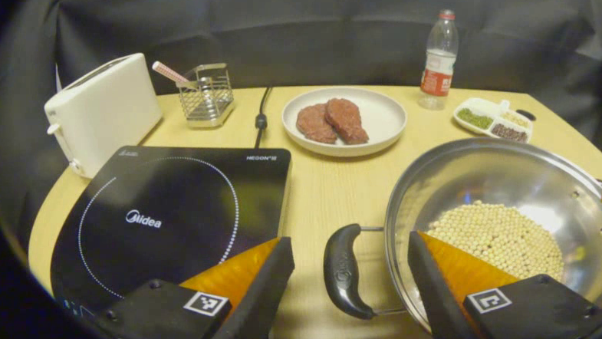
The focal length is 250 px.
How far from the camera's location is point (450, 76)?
1.244ft

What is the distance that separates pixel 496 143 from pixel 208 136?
0.454 metres

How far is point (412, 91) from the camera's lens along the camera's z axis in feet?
1.682

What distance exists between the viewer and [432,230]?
21.7 cm

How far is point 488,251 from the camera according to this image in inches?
7.21

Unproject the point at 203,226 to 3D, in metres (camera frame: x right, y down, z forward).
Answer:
(-0.090, 0.061, 0.208)

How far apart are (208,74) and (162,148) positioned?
23.2cm

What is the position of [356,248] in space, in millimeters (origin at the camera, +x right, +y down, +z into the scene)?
(54, 95, 239)

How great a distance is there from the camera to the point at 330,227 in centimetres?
26.5

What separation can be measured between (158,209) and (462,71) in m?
0.705

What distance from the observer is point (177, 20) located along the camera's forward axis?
445mm

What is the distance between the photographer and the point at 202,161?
0.281 metres

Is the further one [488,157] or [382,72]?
[382,72]

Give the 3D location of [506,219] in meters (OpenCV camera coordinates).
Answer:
(0.230, 0.079, 0.205)

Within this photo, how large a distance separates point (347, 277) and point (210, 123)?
40.2 cm

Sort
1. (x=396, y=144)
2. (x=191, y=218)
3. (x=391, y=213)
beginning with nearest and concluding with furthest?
1. (x=391, y=213)
2. (x=191, y=218)
3. (x=396, y=144)

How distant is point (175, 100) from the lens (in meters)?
0.570

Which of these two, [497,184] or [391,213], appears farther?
[497,184]

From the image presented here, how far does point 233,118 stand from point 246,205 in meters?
0.300

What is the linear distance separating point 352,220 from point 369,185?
6.6 centimetres

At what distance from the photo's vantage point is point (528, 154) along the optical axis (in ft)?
0.667

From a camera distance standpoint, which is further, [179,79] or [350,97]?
[350,97]

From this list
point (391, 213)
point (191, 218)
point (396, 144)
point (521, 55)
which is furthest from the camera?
point (521, 55)
